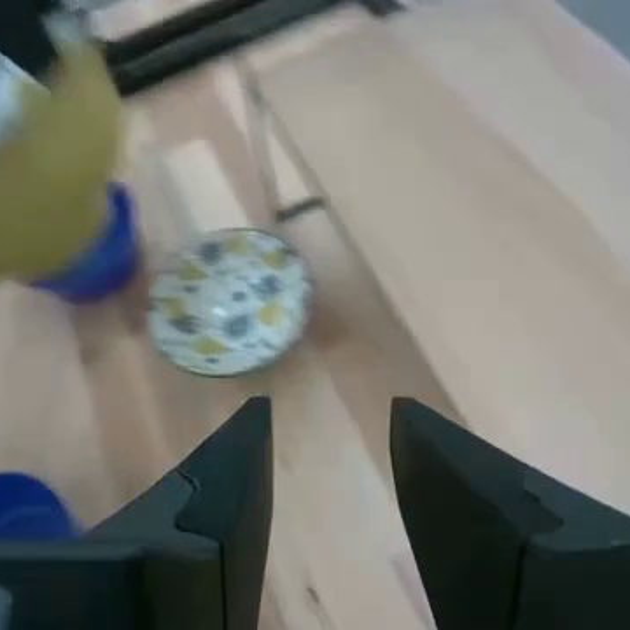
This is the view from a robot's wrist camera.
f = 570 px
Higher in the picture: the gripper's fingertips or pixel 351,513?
The gripper's fingertips are higher in the picture.
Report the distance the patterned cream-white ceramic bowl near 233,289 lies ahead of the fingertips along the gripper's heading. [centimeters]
Approximately 33.4 centimeters.
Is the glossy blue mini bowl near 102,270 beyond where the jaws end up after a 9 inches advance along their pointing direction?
Yep
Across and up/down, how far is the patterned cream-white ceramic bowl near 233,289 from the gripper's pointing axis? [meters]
Move 0.046 meters left and 0.081 meters down.
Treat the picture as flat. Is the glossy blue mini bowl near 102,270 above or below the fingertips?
In the picture, the glossy blue mini bowl near 102,270 is above the fingertips.
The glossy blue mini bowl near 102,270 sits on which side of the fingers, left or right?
Left, as far as I can tell.
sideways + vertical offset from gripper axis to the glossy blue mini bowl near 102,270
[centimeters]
Move 15.2 centimeters left and 6.9 centimeters down.
